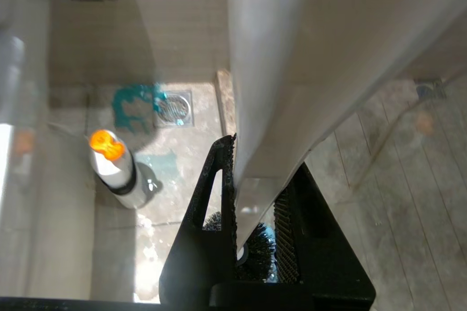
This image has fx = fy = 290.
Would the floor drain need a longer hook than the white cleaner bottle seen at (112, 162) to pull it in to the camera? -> Yes.
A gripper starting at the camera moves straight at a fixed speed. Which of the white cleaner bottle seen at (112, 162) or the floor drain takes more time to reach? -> The floor drain.
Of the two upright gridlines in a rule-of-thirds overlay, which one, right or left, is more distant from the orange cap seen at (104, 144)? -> Right.
